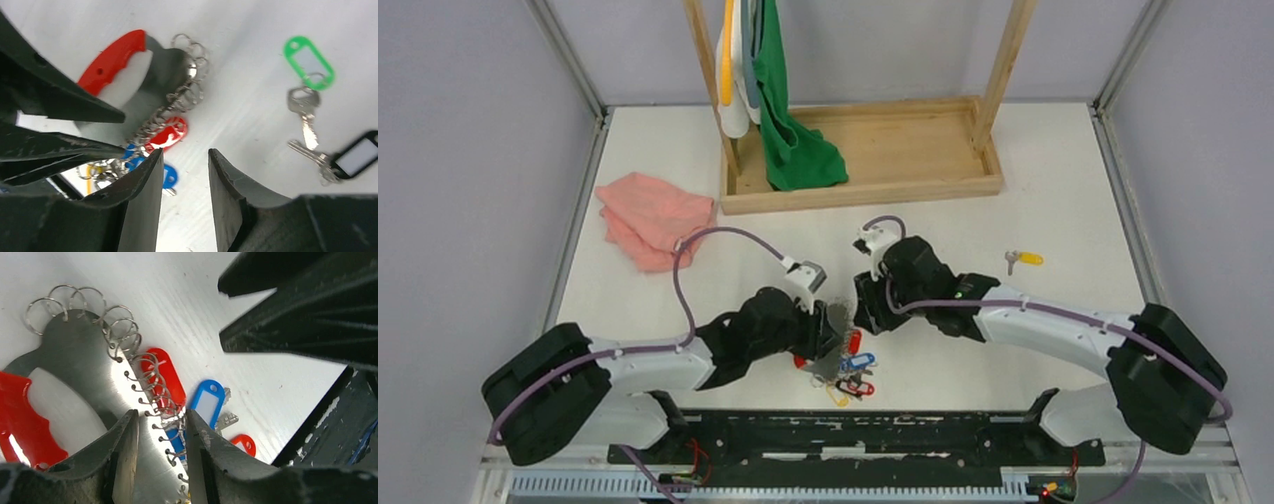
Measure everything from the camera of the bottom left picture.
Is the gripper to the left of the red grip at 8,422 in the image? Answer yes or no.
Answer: No.
